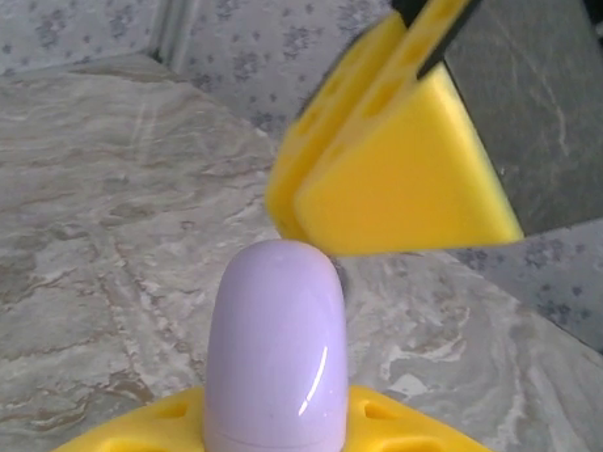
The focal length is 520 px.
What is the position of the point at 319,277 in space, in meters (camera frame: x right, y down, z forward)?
(0.002, 0.007, 0.075)

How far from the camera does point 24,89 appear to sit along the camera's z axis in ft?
1.724

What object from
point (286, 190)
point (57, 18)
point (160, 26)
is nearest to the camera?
point (286, 190)

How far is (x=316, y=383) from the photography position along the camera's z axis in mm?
66

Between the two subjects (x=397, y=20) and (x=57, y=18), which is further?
(x=57, y=18)

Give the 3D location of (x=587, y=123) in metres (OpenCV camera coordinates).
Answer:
(0.053, -0.019, 0.099)

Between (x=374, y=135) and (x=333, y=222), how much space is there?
0.020 meters

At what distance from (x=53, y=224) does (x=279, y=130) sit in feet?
1.345

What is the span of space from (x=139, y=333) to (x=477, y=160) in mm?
312

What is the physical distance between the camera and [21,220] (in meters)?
0.388

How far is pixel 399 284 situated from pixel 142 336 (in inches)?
10.70

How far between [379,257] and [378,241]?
0.453m

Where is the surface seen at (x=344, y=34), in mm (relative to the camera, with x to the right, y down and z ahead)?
(53, -241, 654)

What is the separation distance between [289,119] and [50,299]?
46.5cm

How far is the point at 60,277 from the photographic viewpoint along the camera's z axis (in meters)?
0.363

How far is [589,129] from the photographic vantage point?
9.9 centimetres

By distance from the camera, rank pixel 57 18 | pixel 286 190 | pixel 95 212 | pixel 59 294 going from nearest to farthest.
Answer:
pixel 286 190 → pixel 59 294 → pixel 95 212 → pixel 57 18

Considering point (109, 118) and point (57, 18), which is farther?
point (57, 18)

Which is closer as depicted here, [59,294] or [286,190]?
[286,190]

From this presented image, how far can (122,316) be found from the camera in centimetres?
35.9

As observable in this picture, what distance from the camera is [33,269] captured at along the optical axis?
358mm

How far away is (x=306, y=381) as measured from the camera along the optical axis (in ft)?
0.215

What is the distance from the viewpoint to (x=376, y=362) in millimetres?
430
